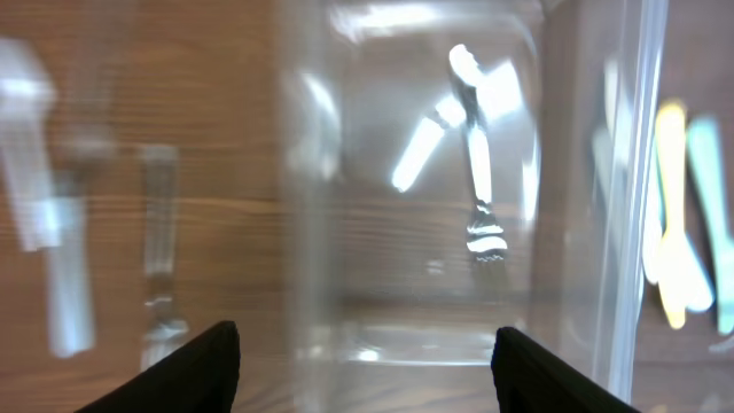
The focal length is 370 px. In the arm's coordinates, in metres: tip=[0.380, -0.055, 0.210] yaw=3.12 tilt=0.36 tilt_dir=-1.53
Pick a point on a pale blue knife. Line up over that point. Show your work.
Pale blue knife: at (704, 145)
Going straight down, the gripper lands at: (373, 222)
Offset right in the image ≈ 0.260 m
Offset up in the image ≈ 0.066 m
Image right, in the arm's axes = (cos(yaw), sin(yaw)) = (cos(3.12), sin(3.12)) = (-1.000, 0.022)
Image up, in the arm's axes = (-sin(yaw), cos(yaw)) = (-0.022, -1.000)
Move = offset right × image right + offset up × image up = 0.260 × (-1.000, 0.022) + 0.066 × (-0.022, -1.000) = (-0.261, -0.060) m
New position = tip + move = (0.380, -0.055) + (-0.261, -0.060) = (0.119, -0.115) m
Distance to move = √((-0.261)² + (-0.060)²) = 0.268 m
Already lined up (within 0.02 m)? 0.268 ≥ 0.02, so no
